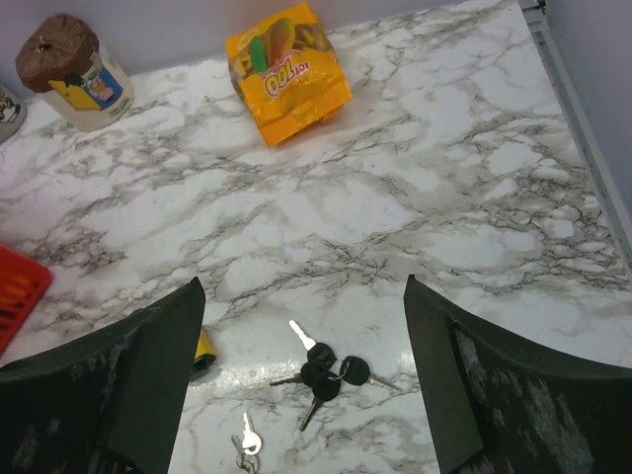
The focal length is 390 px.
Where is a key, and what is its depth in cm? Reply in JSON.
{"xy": [354, 367], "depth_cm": 38.5}
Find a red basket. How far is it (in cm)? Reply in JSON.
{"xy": [25, 280], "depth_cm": 46.8}
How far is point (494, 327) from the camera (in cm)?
9.7
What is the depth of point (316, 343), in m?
0.403
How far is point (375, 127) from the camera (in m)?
0.497
